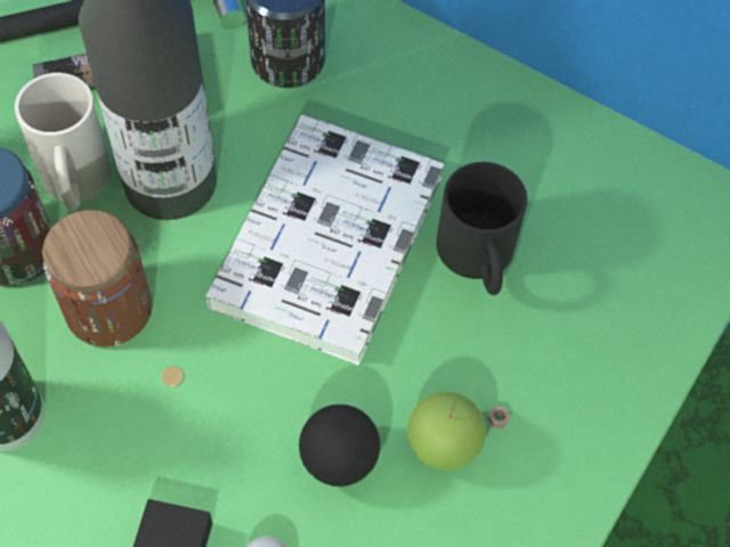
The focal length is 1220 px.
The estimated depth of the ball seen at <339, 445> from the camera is 37.8 inches.
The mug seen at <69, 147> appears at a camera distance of 41.8 inches.
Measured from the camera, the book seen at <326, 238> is 43.2 inches away.
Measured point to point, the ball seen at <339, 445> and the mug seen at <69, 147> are 14.0 inches apart.
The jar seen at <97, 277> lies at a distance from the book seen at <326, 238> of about 8.7 inches.
